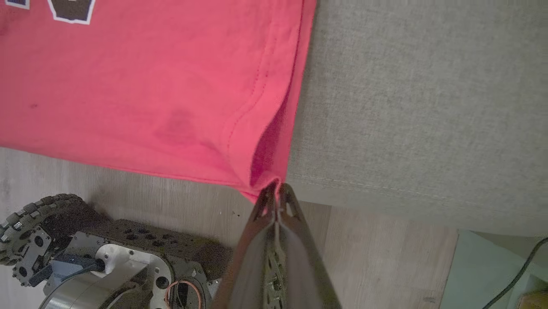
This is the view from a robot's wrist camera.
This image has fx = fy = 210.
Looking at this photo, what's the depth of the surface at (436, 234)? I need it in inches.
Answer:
20.9 in.
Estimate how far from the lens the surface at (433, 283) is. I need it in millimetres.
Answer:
523 mm.
